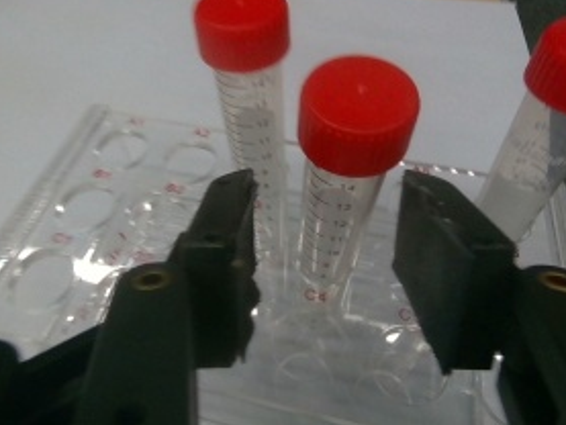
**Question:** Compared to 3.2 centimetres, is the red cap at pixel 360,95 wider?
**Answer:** No.

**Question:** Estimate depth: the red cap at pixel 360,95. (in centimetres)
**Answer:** 7.5

